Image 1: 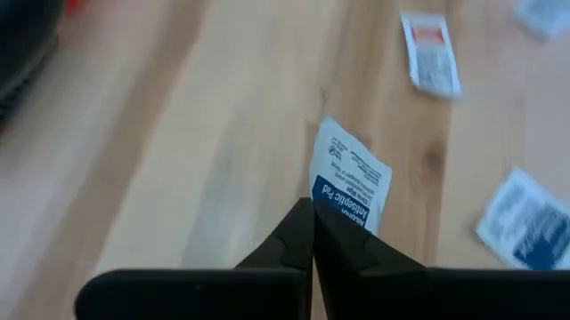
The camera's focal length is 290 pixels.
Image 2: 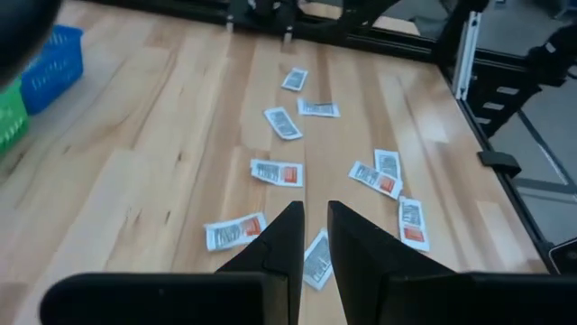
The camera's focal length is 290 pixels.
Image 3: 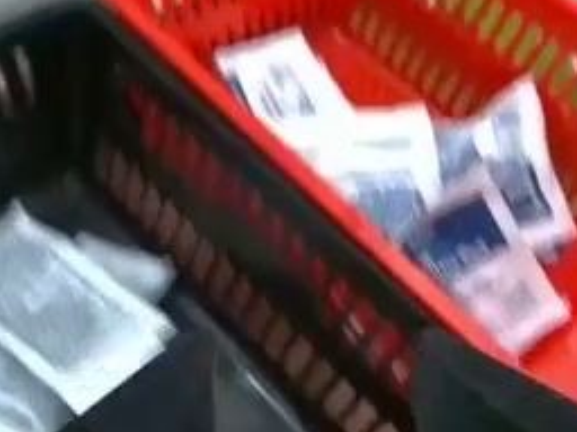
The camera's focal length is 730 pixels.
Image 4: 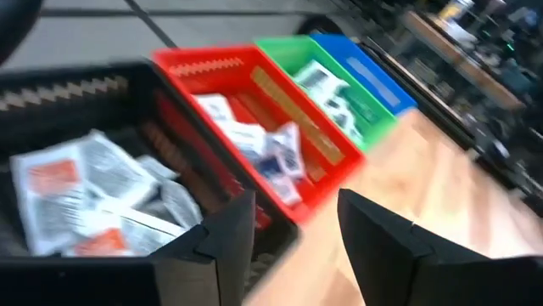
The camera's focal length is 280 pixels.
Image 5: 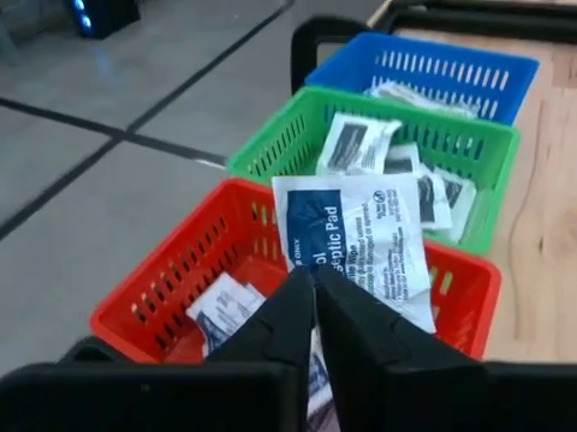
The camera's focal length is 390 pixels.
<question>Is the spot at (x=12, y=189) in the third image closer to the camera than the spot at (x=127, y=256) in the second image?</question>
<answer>Yes.</answer>
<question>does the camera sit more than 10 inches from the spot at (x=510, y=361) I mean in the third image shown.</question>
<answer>No.</answer>
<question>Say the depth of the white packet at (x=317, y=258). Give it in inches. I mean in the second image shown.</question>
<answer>11 inches.</answer>
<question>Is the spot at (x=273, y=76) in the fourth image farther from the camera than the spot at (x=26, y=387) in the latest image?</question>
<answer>Yes.</answer>
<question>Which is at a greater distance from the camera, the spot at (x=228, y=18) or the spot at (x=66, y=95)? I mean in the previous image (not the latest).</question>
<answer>The spot at (x=228, y=18).</answer>
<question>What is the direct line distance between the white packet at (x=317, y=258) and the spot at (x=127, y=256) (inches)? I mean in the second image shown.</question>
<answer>7 inches.</answer>
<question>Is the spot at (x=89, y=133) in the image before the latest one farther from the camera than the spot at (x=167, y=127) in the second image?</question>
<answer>No.</answer>
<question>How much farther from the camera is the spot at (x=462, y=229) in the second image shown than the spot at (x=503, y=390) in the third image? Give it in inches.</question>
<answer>10 inches.</answer>
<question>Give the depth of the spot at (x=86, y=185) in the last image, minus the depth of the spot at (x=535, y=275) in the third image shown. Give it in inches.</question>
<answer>61 inches.</answer>
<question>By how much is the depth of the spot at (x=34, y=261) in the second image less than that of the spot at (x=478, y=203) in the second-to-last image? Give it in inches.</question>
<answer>7 inches.</answer>
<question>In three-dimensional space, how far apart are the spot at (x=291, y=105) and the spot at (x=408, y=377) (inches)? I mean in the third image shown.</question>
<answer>4 inches.</answer>
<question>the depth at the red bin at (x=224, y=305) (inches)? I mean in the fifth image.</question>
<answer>9 inches.</answer>
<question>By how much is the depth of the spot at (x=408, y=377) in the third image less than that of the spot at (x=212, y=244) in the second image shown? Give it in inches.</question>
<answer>5 inches.</answer>
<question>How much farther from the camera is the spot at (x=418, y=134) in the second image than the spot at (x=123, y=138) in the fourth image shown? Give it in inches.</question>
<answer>9 inches.</answer>
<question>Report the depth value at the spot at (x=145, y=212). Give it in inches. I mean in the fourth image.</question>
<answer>7 inches.</answer>
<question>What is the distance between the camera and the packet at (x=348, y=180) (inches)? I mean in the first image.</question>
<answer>5 inches.</answer>
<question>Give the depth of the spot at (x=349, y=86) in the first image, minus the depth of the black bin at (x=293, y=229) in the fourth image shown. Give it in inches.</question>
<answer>1 inch.</answer>
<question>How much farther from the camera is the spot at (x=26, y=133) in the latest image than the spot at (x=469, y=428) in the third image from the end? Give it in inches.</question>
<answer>80 inches.</answer>
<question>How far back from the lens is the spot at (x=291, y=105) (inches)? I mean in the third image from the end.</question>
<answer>9 inches.</answer>
